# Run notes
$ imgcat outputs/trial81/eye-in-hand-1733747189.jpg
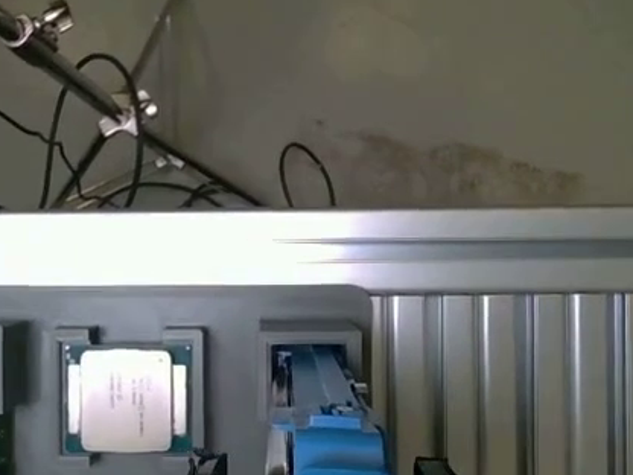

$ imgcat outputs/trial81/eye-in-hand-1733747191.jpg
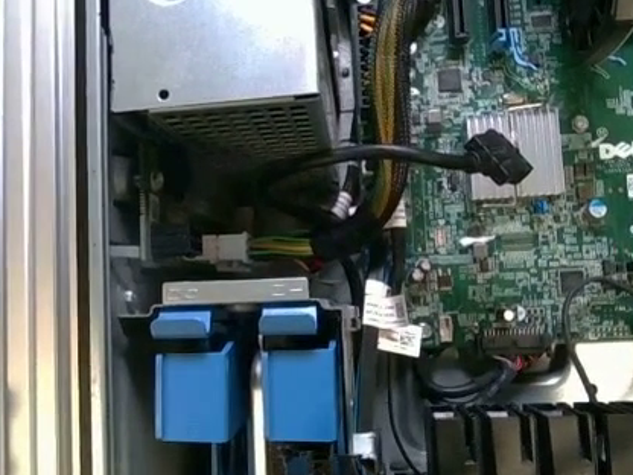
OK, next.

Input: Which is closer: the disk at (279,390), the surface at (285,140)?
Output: I'd say the disk at (279,390).
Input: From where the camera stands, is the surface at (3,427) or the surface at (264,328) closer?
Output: The surface at (264,328), by the look of it.
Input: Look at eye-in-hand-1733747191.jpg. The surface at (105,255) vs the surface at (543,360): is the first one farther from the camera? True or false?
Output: False
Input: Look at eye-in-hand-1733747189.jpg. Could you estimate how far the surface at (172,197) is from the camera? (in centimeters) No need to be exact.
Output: I'd estimate 104 cm.
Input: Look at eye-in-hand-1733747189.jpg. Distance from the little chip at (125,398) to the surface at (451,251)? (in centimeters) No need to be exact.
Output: Approximately 15 cm.
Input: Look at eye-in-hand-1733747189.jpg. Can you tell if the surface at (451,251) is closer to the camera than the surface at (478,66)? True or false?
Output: True
